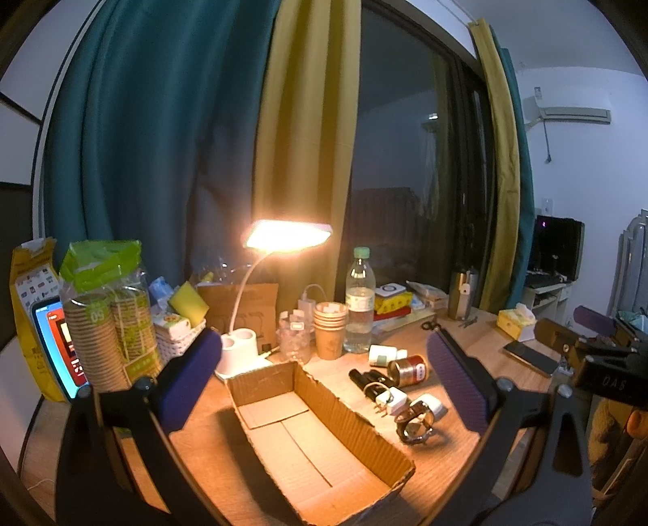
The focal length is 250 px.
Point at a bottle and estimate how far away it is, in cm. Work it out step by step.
Position in the image: (361, 282)
Endpoints: (346, 299), (374, 300)
Span in the image = sqrt((374 - 346)^2 + (300 - 299)^2) = 28 px
Physical span ≈ 5.8 cm
Distance = focal length * physical span / span in the image = 250 * 5.8 / 28 = 51.8 cm
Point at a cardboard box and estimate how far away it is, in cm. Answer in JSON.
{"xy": [327, 459], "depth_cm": 24.7}
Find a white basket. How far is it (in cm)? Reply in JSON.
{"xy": [169, 349], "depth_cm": 31.8}
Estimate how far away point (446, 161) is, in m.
1.203
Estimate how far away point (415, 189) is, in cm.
108.0
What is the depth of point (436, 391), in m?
0.376
